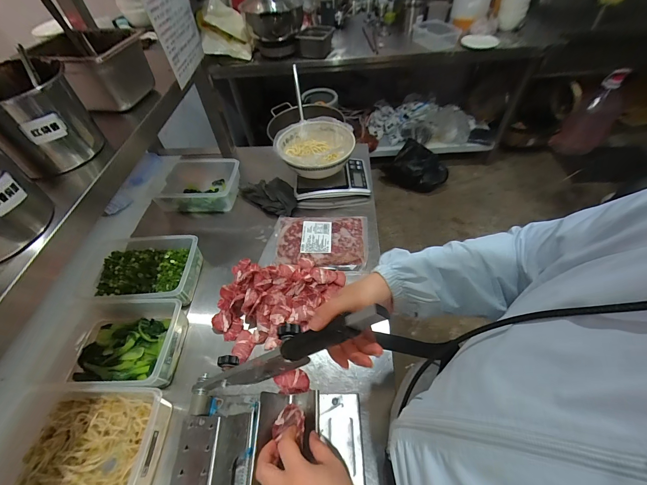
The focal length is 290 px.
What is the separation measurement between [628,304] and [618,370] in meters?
0.039

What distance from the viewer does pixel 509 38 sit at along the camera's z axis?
147.4 cm

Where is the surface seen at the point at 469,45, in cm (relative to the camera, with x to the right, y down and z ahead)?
(75.1, -101.0, 147.2)

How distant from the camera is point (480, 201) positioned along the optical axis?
1.953 meters

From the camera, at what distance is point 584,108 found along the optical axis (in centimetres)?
186.7

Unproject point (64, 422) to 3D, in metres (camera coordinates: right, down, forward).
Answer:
(-0.417, 0.290, 0.461)

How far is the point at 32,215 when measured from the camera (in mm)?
370

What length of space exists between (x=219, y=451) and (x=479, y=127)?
7.355 feet

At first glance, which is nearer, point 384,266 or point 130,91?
point 384,266

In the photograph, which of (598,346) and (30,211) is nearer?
(598,346)

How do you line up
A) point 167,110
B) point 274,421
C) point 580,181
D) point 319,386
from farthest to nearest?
point 580,181
point 167,110
point 319,386
point 274,421

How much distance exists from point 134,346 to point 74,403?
11.3cm

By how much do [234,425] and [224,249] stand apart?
524 millimetres

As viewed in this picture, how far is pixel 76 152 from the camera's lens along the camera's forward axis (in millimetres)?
459

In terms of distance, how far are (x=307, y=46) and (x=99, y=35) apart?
42.94 inches

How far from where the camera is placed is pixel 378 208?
1864 mm

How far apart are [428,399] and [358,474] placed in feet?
0.758

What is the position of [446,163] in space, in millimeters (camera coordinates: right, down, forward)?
(883, -568, 2054)

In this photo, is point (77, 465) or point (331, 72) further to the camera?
point (331, 72)

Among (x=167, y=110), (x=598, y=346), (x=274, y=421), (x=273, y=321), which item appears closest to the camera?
(x=598, y=346)

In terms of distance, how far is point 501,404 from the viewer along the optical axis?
0.192 metres

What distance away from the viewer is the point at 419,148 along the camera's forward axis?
1.882 m

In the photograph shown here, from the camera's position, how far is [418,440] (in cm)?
23.5
